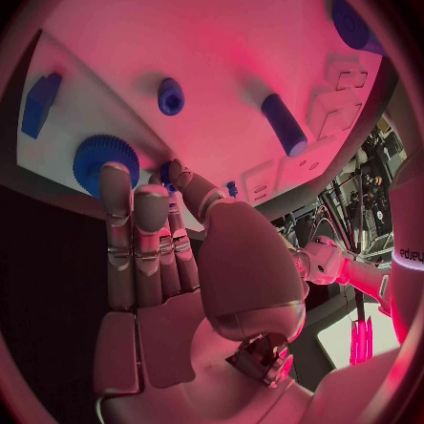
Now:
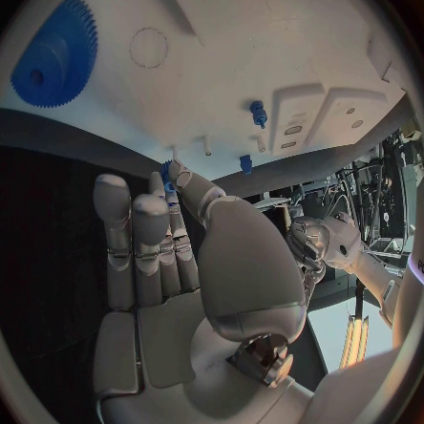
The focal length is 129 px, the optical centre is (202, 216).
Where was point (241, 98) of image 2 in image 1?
[219, 183]
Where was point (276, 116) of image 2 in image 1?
[245, 185]
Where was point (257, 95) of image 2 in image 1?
[229, 178]
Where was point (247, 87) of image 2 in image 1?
[222, 177]
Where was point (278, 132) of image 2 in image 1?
[249, 193]
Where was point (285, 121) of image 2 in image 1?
[252, 187]
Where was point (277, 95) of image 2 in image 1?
[243, 175]
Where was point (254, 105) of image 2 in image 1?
[229, 184]
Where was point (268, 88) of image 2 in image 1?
[236, 173]
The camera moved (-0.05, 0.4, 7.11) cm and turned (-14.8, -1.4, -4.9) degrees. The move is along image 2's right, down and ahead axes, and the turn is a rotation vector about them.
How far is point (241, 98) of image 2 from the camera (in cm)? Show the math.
Match in image 1: (219, 183)
Lens distortion: too large to triangulate
Depth ~ 9.5 cm
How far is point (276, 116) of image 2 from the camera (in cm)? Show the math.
Match in image 1: (245, 185)
Lens distortion: too large to triangulate
Depth ~ 10.9 cm
